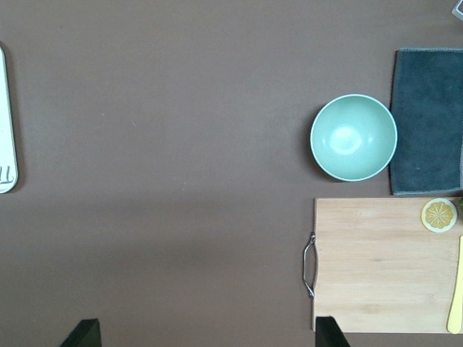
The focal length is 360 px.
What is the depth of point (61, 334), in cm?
65.8
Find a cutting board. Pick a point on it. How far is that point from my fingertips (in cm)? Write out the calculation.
Where the fingertips would meet: at (209, 323), depth ≈ 16.4 cm
Cutting board: at (386, 271), depth ≈ 61.8 cm
Ahead = object depth - fingertip depth = 61.8 - 16.4 = 45.4 cm
Right of the fingertips ≈ 27.2 cm
Down from the fingertips ≈ 7.8 cm
Distance = √(ahead² + right² + down²) = √(45.4² + 27.2² + 7.8²) = 53.5 cm
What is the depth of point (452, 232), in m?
0.608
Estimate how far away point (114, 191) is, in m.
0.629
